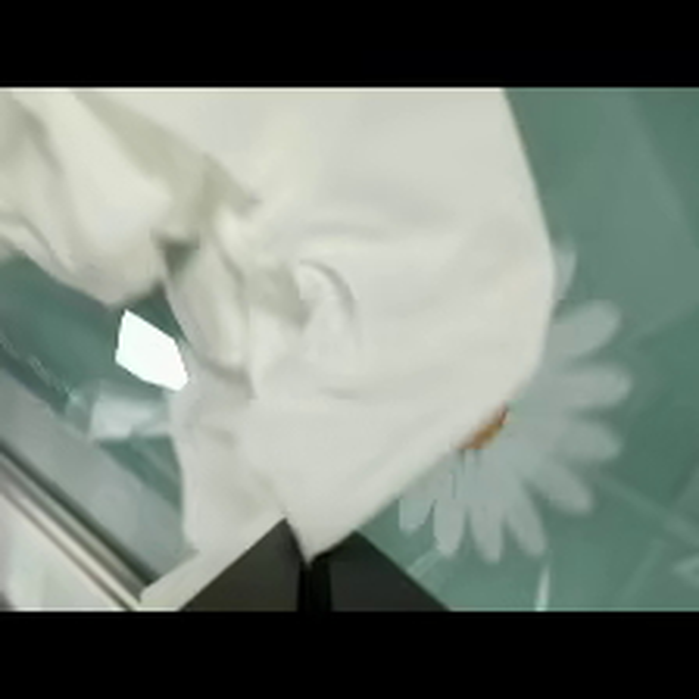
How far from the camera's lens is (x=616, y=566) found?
0.265m

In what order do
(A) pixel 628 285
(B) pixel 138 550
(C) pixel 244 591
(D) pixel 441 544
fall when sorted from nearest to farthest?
(C) pixel 244 591
(A) pixel 628 285
(D) pixel 441 544
(B) pixel 138 550

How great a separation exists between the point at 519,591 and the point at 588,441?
0.237ft

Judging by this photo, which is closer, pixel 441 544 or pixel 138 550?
pixel 441 544

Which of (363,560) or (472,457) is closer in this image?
(363,560)

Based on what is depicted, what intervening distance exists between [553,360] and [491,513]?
0.070 metres

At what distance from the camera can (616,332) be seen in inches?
9.27

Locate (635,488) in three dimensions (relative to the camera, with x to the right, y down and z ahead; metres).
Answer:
(0.116, 0.035, 0.251)

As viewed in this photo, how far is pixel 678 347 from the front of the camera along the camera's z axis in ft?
0.740

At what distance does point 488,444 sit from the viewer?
27.7cm

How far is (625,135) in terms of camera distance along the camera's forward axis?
0.719ft

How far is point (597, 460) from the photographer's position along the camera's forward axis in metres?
0.255

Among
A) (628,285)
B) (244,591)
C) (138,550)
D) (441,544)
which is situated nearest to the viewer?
(244,591)

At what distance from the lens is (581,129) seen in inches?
8.88

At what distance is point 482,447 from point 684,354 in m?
0.081

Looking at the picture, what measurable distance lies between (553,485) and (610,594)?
0.046 m

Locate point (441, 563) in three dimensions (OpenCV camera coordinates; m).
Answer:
(0.059, 0.074, 0.303)

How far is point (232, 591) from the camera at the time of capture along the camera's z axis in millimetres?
138

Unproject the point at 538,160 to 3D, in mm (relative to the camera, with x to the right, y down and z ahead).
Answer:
(77, -75, 236)

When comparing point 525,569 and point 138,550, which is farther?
point 138,550

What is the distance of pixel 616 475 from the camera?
25.4 cm

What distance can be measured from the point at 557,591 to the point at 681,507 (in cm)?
6.0

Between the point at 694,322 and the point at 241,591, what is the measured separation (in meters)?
0.166
